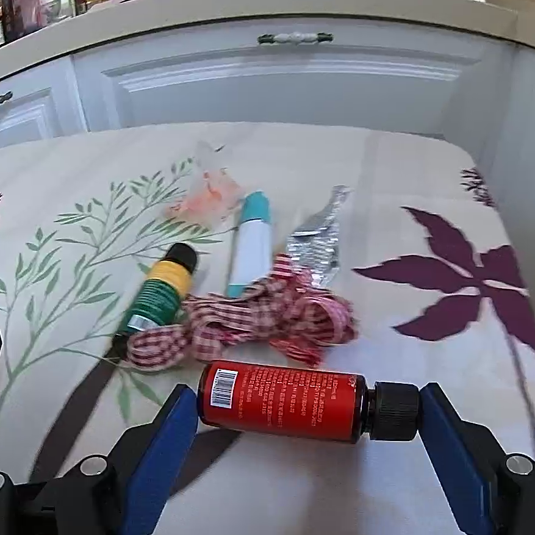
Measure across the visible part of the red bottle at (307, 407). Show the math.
Actual size ≈ 2.1 cm
Edge pixels: (304, 437), (312, 370)
Size in the image = √((312 - 304)² + (437 - 370)²) = 67 px
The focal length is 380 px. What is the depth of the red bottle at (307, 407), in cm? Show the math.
Distance from the camera = focal length · actual size / size in the image = 380 · 2.1 / 67 = 11.9 cm
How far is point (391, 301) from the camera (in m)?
0.190
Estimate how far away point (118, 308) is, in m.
0.186
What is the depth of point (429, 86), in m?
0.579
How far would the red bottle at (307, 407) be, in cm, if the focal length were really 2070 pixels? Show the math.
Distance from the camera = focal length · actual size / size in the image = 2070 · 2.1 / 67 = 64.9 cm
